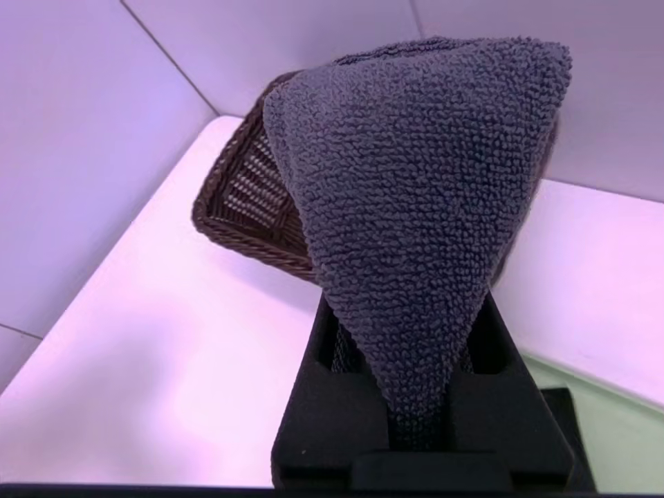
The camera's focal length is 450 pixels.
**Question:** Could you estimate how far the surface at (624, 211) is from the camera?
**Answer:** 369 mm

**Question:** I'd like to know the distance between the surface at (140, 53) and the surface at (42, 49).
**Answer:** 112 mm

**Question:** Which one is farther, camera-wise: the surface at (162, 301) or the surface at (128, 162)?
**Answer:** the surface at (128, 162)

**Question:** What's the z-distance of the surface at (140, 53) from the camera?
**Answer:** 596 mm

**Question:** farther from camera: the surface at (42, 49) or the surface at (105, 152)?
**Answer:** the surface at (105, 152)

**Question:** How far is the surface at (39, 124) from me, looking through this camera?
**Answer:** 543 mm

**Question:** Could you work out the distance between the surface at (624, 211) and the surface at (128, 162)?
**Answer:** 598 mm

